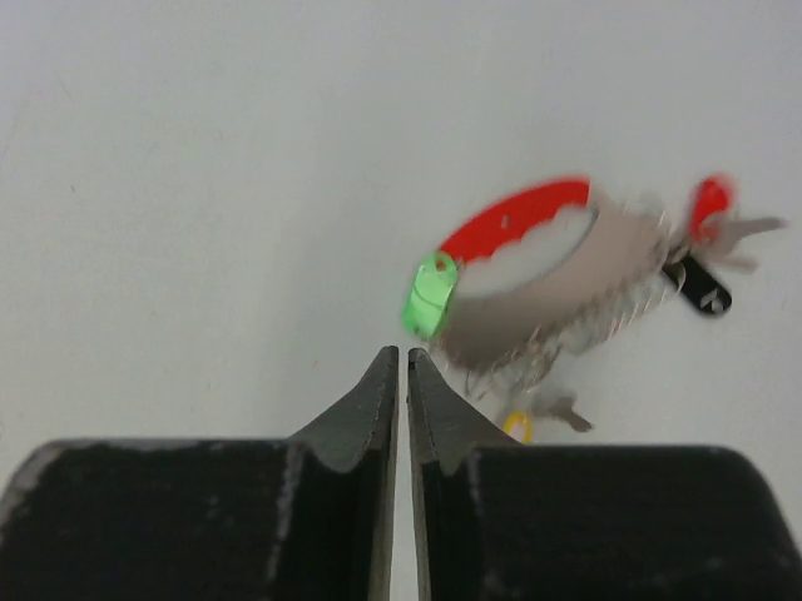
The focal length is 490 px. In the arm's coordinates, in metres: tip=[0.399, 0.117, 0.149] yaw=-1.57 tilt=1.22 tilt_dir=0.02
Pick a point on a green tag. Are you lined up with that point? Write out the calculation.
Green tag: pixel (439, 272)
Where the gripper would land if lowered vertically: (421, 409)
Offset right in the picture: about 0.011 m
Offset up in the picture: about 0.079 m
Picture right, in the arm's axes = (cos(yaw), sin(yaw)) = (cos(-1.57), sin(-1.57)) = (0.001, -1.000)
Picture up, in the arm's axes = (-sin(yaw), cos(yaw)) = (1.000, 0.001)
Move = offset right * picture right + offset up * picture up = 0.011 * (0.001, -1.000) + 0.079 * (1.000, 0.001) = (0.079, -0.011) m
Goal = tip + move = (0.399, 0.117) + (0.079, -0.011) = (0.478, 0.106) m
Distance to move = sqrt(0.079^2 + (-0.011)^2) = 0.080 m
Lined up (within 0.02 m)? 0.080 >= 0.02, so no
